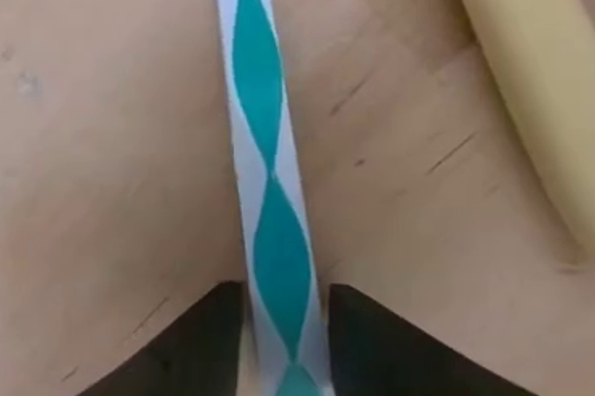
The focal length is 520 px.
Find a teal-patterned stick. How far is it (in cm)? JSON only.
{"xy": [281, 268], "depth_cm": 9.2}
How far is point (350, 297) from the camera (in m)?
0.10
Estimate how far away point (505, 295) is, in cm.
10.5
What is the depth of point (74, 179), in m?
0.10
